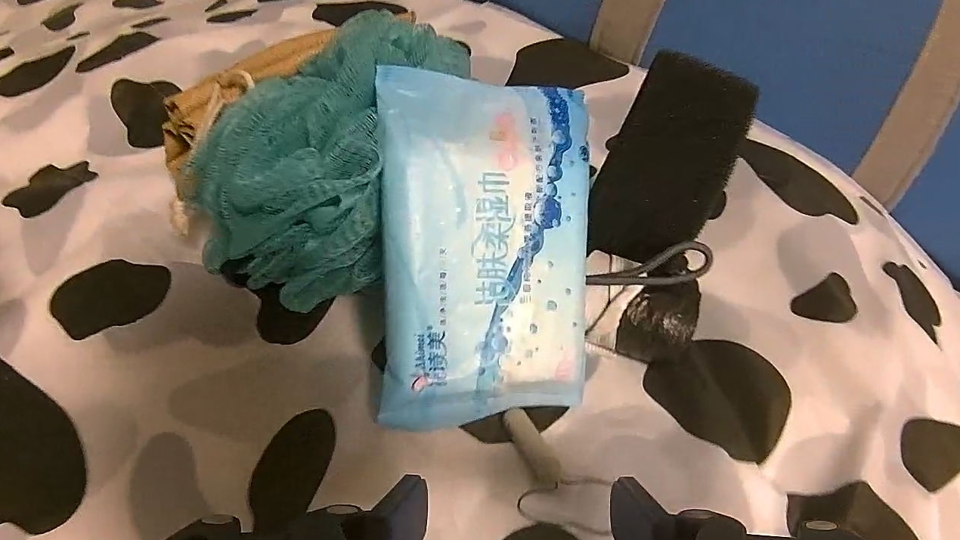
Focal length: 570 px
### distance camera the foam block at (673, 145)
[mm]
about 198 mm

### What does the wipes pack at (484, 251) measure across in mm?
about 71 mm

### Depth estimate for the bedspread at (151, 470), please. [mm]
about 168 mm

